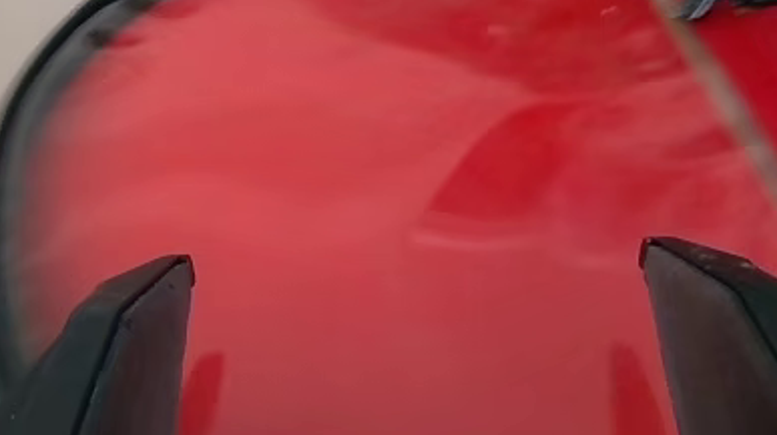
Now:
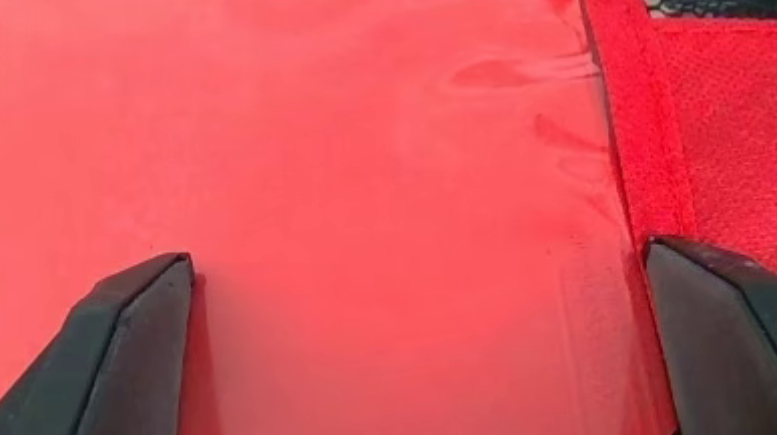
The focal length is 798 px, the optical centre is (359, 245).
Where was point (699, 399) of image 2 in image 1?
on the gripper
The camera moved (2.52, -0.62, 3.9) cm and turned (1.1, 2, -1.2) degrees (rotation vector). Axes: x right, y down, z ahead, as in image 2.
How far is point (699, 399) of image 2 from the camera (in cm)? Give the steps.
Same point in image 1: it moves with the camera, so can't triangulate
Depth ≈ 10.2 cm
